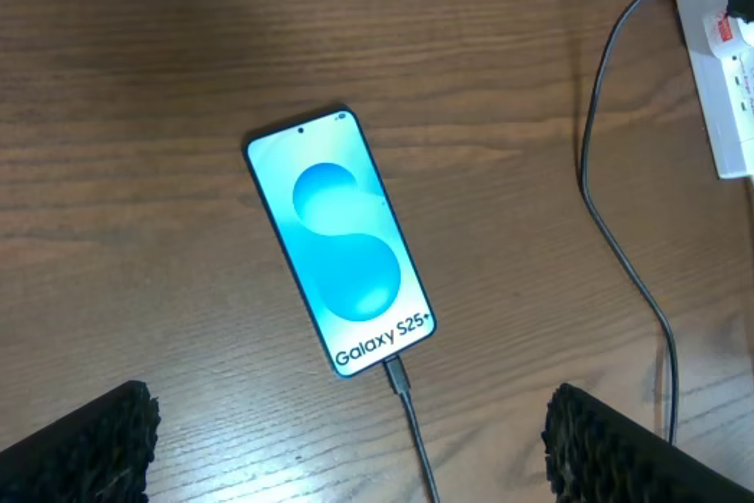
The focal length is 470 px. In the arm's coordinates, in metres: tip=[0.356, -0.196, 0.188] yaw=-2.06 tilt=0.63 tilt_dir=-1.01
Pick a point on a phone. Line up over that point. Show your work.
Phone: pixel (345, 241)
Spot straight below the gripper: (241, 325)
Offset right in the picture ≈ 0.061 m
Offset up in the picture ≈ 0.052 m
Picture right, in the arm's axes = (cos(yaw), sin(yaw)) = (cos(-2.06), sin(-2.06)) = (-0.470, -0.883)
Picture up, in the arm's axes = (-sin(yaw), cos(yaw)) = (0.883, -0.470)
Move = offset right × picture right + offset up × picture up = 0.061 × (-0.470, -0.883) + 0.052 × (0.883, -0.470) = (0.017, -0.078) m
Goal = tip + move = (0.356, -0.196) + (0.017, -0.078) = (0.373, -0.274) m
Distance to move = √(0.017² + (-0.078)²) = 0.080 m
Already lined up (within 0.02 m)? 0.080 ≥ 0.02, so no
